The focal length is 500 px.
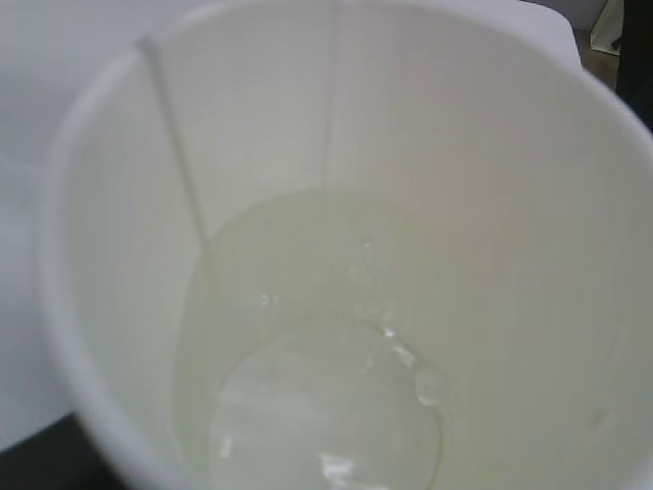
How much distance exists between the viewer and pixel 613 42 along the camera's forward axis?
5.932 feet

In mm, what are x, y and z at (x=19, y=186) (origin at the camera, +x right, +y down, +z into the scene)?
(-147, -20, 242)

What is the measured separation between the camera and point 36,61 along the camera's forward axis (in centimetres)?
30.5

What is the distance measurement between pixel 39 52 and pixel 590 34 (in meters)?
2.050

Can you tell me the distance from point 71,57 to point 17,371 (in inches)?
8.05

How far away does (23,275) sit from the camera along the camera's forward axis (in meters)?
0.214

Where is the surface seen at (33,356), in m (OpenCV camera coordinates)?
(-0.111, 0.049, 0.192)

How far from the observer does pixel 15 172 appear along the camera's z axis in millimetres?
246

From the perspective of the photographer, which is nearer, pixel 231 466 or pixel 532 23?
pixel 231 466

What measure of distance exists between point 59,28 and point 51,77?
53mm

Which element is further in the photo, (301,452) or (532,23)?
(532,23)

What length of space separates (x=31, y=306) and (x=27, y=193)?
0.210 feet

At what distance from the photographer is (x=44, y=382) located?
0.186 metres

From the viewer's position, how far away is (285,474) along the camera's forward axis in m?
0.179

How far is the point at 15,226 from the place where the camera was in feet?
0.751

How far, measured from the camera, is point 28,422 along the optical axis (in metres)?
0.177

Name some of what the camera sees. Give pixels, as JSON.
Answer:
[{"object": "cup", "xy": [337, 152]}]
